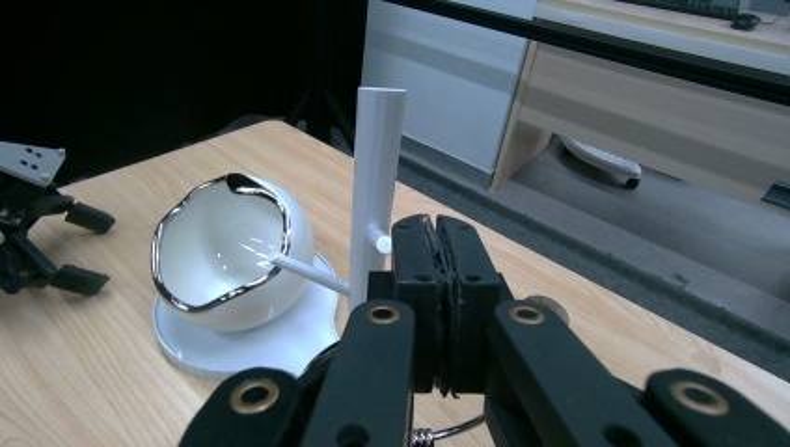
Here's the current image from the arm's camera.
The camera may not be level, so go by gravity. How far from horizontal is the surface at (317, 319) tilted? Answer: 1°
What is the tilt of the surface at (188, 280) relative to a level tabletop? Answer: 62°
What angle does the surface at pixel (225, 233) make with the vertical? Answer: 29°
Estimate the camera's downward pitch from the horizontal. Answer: 38°
